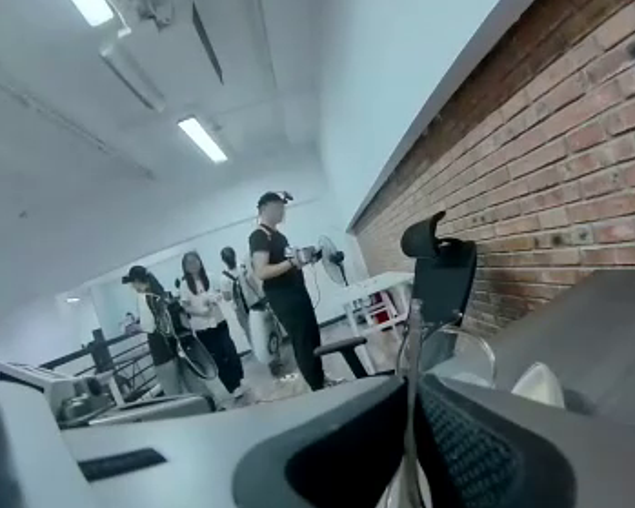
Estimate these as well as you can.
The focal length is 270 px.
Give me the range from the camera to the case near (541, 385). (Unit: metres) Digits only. 0.21
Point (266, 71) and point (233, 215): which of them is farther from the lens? point (233, 215)
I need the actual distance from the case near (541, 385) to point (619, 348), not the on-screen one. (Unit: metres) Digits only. 0.16
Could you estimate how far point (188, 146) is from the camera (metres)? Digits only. 4.28
